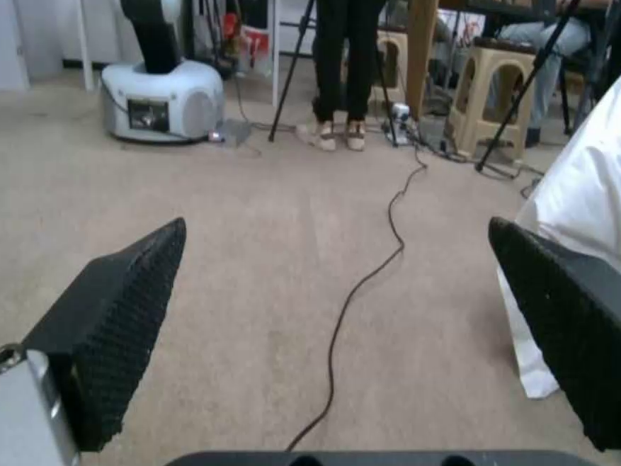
> Check if the spot at (266, 348) is closer to camera than the spot at (128, 36).
yep
> Check if the spot at (120, 37) is closer to camera than the spot at (373, 233).
nope
> Check if the spot at (487, 409) is closer to camera than the spot at (451, 69).
yep
> what is distance between the spot at (451, 69) and the spot at (487, 409)
Answer in a sentence.
I'd say 297.7cm.
> Could you estimate how far the spot at (399, 396) is from the camera? Tell me briefly.
68.7cm from the camera.
> Can you measure the spot at (373, 233) to the spot at (399, 396)? Answer in a sentence.
My estimate is 54.7cm.
> distance from the spot at (128, 36) to the spot at (266, 348)? Tell me briefly.
245.4cm or so.
